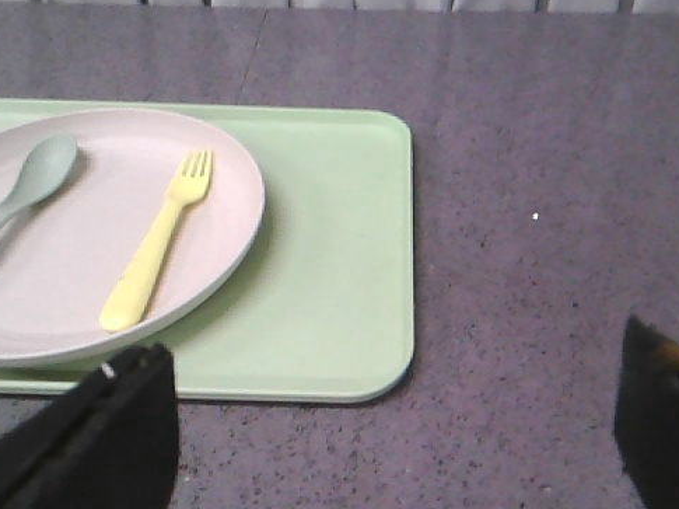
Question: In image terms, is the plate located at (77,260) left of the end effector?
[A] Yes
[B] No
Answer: A

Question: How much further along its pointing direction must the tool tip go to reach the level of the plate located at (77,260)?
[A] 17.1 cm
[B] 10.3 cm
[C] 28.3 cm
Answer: C

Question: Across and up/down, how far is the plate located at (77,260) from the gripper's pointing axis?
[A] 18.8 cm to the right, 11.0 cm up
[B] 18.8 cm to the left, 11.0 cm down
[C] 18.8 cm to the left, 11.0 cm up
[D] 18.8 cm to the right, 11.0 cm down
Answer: B

